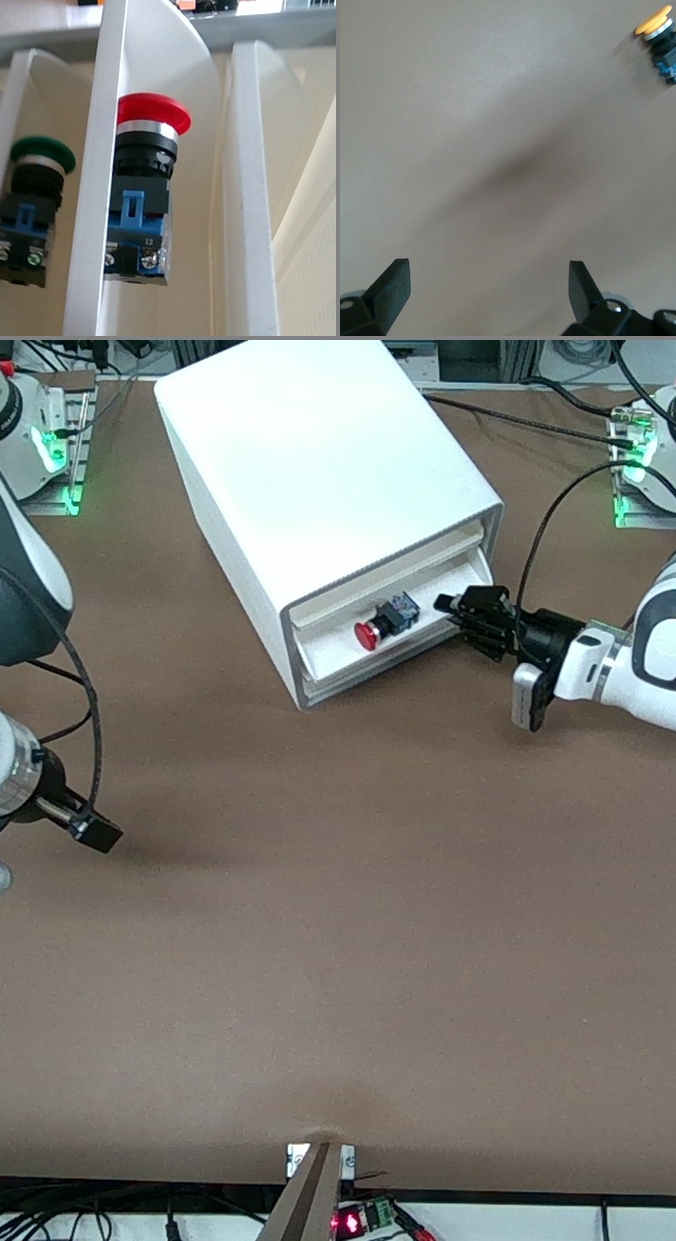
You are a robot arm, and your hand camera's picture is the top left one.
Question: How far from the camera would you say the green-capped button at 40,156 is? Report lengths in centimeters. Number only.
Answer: 22.5

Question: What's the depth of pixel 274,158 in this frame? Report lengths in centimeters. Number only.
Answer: 32.5

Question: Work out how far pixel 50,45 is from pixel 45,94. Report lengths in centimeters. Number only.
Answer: 3.1

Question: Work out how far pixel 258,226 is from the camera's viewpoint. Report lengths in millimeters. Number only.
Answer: 196

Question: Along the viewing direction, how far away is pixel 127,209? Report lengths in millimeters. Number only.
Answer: 167

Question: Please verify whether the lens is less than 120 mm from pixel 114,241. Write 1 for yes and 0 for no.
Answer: 0

